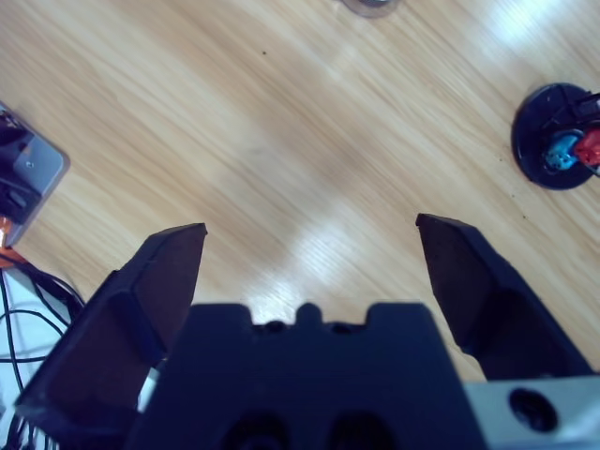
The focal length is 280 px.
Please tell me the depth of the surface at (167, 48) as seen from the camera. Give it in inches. 10.2 inches
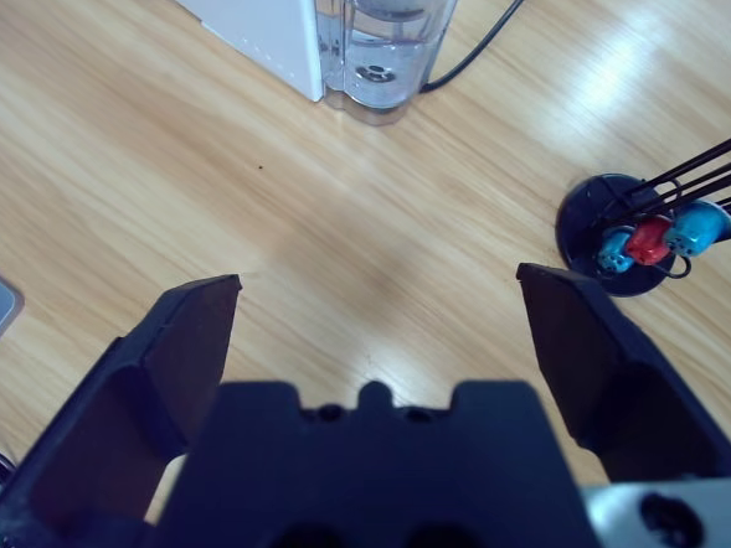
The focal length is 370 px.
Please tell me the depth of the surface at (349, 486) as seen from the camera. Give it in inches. 1.7 inches
